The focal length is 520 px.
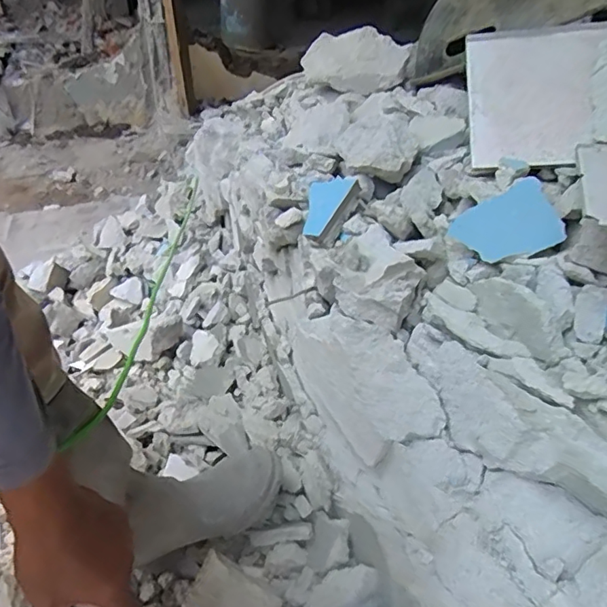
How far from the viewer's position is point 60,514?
0.398 meters

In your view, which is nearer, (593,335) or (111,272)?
(593,335)

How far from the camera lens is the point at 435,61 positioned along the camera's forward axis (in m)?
0.866

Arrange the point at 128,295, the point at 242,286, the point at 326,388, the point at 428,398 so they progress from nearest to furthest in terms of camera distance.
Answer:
the point at 428,398, the point at 326,388, the point at 242,286, the point at 128,295

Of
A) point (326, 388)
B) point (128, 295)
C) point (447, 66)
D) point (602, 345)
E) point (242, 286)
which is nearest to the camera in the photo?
point (602, 345)

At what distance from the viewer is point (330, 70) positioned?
104.0 cm

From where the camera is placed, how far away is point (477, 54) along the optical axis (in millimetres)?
658

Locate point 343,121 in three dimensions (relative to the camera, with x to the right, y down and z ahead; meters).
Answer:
(0.071, -0.319, 0.917)

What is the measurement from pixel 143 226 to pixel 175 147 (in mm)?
1368

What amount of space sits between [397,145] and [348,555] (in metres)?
0.529

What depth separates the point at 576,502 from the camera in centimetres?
40.6

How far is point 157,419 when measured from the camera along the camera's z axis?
96.8 centimetres

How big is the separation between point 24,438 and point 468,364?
0.360 meters

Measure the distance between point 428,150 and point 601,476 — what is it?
19.33 inches

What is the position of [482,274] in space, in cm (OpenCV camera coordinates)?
(18.9, -3.0, 55.3)

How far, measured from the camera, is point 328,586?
0.635 meters

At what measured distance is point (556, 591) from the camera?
0.368 meters

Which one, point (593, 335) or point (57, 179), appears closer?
point (593, 335)

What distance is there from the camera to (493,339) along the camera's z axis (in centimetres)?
46.6

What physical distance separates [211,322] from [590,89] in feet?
2.529

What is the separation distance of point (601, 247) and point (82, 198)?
2337 millimetres

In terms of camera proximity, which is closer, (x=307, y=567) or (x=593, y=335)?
(x=593, y=335)

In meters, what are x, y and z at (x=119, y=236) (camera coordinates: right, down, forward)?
(-0.533, -0.193, 1.515)
